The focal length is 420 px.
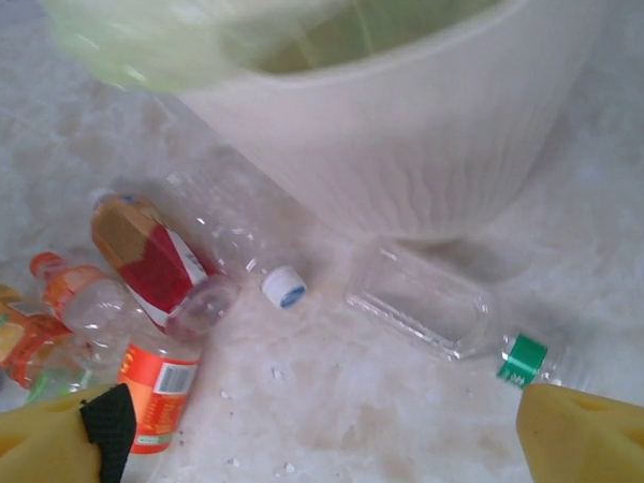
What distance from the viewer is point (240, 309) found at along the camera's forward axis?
0.383m

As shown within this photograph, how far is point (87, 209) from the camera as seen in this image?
47.7 centimetres

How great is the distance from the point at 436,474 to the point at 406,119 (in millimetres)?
259

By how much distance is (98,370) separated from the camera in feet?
1.221

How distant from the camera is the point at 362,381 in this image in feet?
1.090

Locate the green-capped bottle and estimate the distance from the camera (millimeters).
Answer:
[425, 306], 336 millimeters

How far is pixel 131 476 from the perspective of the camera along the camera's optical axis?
0.363 metres

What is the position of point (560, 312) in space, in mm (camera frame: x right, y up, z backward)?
(175, -52, -306)

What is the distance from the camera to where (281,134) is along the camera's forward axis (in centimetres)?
17.4

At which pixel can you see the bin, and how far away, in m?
(409, 134), 0.171 m

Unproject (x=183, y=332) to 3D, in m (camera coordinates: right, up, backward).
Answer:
(-0.116, -0.075, -0.350)

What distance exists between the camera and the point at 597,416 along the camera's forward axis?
0.238 ft

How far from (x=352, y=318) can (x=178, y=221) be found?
0.686ft

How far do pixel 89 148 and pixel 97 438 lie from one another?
1.679 ft

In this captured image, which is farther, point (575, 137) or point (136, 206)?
point (136, 206)

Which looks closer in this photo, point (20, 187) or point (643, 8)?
point (643, 8)

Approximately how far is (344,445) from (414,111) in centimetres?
26.5

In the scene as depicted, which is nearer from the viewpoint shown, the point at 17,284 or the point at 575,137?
the point at 575,137

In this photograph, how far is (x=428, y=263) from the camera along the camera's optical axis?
34.5 centimetres
